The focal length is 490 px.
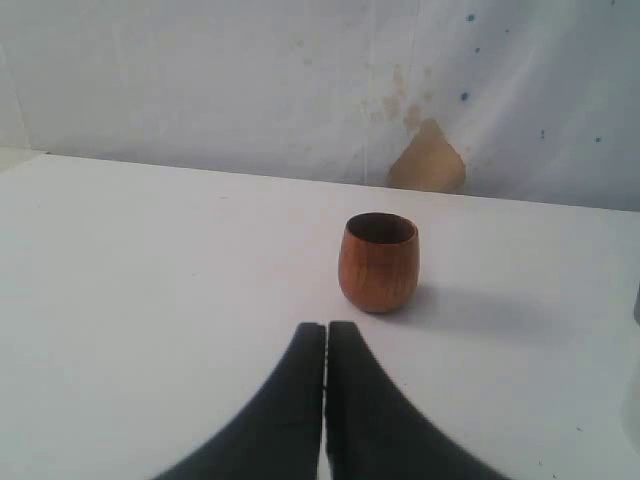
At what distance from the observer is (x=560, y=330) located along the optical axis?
451 mm

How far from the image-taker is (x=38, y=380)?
372mm

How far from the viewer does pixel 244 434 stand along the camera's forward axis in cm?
7.0

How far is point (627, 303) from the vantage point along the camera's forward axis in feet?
1.624

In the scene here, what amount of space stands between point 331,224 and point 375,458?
1.868ft

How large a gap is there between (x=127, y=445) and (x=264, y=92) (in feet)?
1.754

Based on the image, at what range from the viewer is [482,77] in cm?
68.0

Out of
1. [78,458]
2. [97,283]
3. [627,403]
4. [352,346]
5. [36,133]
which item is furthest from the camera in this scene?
[36,133]

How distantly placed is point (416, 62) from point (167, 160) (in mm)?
426

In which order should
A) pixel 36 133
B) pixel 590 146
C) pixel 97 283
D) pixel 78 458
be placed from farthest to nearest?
1. pixel 36 133
2. pixel 590 146
3. pixel 97 283
4. pixel 78 458

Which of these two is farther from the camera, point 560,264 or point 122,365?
point 560,264

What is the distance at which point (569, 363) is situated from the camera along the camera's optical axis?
41.2cm

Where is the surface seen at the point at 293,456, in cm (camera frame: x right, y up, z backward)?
(-0.3, -3.1, -6.4)

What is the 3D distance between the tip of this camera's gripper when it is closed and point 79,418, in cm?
29.7

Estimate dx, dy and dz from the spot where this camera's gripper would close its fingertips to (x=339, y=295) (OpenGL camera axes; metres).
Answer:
(0.019, -0.045, -0.367)

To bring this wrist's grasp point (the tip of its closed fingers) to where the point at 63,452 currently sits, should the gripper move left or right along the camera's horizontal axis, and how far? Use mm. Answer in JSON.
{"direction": "left", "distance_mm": 164}

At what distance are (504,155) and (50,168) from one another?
687 millimetres

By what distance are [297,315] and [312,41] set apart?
41.2cm

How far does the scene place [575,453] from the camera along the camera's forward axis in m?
0.332

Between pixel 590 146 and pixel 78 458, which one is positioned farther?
pixel 590 146

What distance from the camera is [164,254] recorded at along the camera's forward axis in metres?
0.545

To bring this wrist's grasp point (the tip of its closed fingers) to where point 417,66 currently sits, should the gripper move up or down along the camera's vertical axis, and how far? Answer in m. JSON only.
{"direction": "up", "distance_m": 0.242}

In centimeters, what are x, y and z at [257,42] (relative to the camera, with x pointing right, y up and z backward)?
(-8.7, 25.0, -70.5)

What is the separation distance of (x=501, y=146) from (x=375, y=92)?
0.655 ft

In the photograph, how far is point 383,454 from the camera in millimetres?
65

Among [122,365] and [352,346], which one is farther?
[122,365]

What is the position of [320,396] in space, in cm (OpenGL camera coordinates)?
(0.0, -3.1, -8.6)
